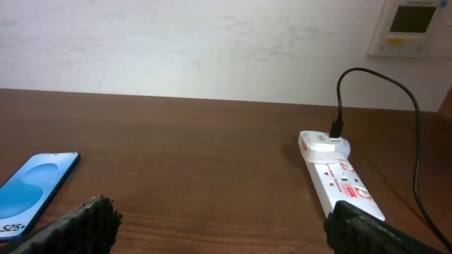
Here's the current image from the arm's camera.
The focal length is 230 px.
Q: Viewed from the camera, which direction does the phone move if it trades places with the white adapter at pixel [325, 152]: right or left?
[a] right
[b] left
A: a
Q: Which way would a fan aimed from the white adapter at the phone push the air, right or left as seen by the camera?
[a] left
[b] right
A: a
